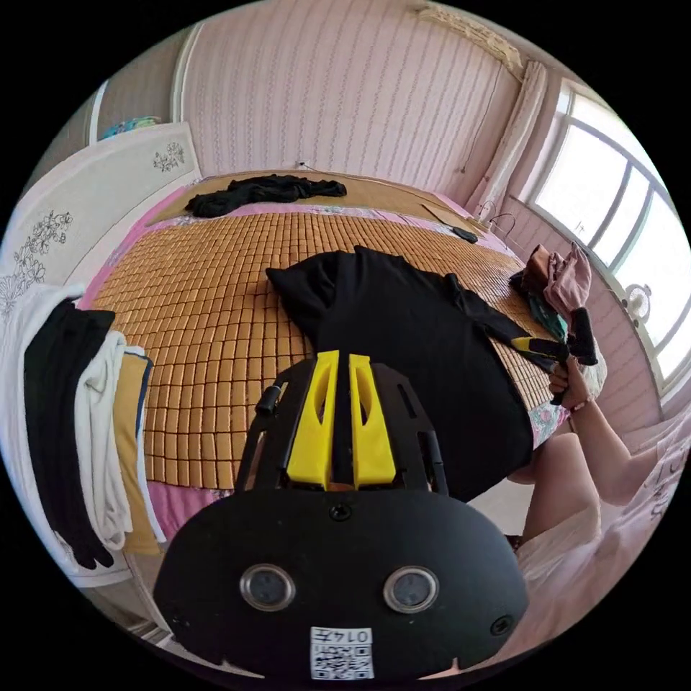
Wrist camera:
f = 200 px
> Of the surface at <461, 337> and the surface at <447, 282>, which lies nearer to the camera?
the surface at <461, 337>
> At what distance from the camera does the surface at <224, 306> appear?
0.394 meters
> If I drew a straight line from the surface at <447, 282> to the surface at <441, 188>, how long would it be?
2.006 meters
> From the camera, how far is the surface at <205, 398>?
0.285 meters
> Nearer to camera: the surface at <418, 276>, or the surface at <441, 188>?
the surface at <418, 276>
